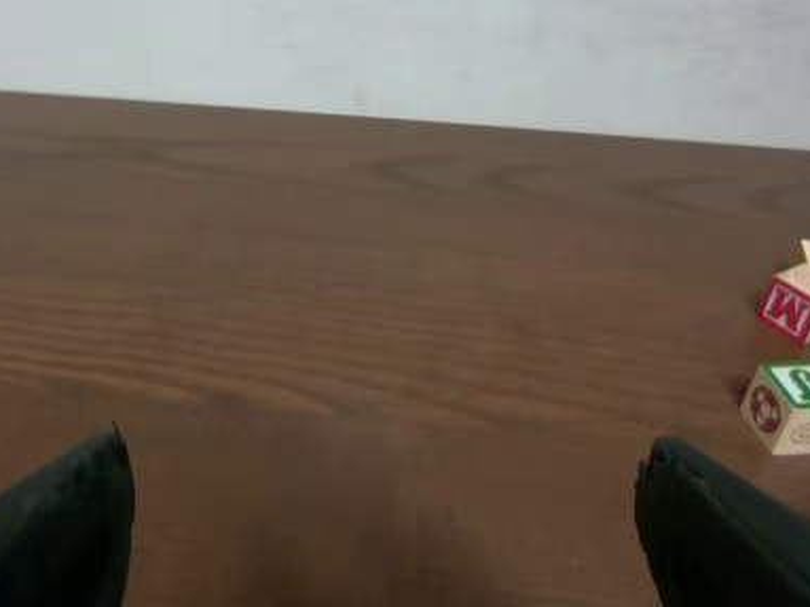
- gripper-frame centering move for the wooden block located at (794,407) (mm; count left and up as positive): [-176, -127]
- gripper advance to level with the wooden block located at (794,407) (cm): 16.0
